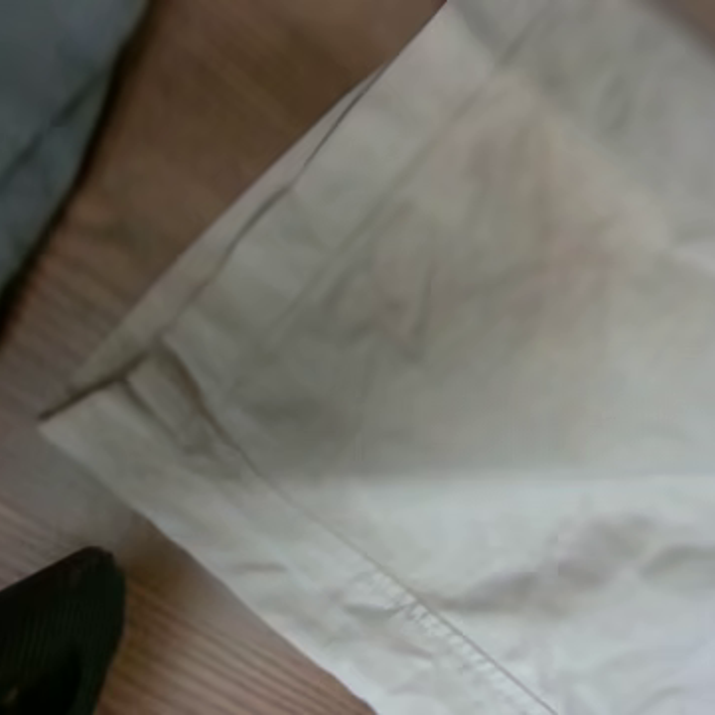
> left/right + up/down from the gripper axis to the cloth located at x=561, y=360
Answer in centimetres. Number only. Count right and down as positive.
[5.0, 3.9]
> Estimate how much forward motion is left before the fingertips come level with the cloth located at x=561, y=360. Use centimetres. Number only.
15.5
